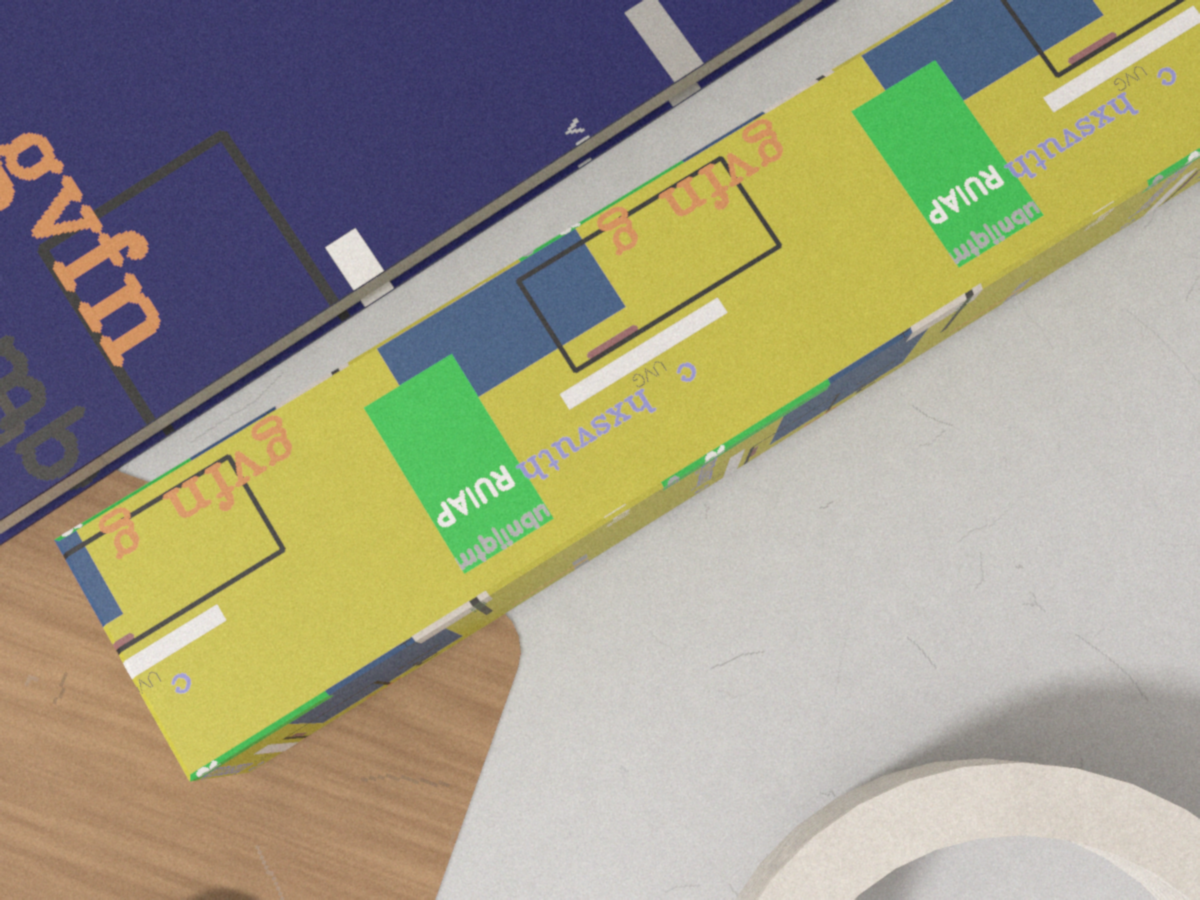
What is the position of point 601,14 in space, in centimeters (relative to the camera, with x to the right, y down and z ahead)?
(0.0, -7.5, 26.8)

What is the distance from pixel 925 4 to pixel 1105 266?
5.7cm

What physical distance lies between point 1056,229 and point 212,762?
0.147 meters

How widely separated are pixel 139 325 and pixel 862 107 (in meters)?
0.124

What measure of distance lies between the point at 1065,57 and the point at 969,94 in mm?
16

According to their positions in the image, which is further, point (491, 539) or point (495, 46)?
point (495, 46)

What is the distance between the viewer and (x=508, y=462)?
23.0 centimetres

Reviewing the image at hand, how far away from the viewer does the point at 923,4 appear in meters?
0.280

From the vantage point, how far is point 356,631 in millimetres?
227

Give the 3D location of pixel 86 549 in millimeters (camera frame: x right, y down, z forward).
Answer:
(-76, 15, 230)

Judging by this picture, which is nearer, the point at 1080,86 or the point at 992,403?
the point at 1080,86

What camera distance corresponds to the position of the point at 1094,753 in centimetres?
25.8

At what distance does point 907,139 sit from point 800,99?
17mm

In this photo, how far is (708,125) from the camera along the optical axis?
0.910 feet

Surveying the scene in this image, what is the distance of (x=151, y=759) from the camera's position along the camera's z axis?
26.1cm

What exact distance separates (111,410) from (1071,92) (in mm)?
162

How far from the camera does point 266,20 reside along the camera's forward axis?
10.61 inches

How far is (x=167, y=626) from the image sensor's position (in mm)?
227

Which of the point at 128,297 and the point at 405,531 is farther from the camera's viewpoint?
the point at 128,297

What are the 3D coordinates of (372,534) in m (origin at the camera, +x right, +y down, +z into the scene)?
(-0.033, 0.012, 0.229)

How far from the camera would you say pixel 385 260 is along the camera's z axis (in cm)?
26.2
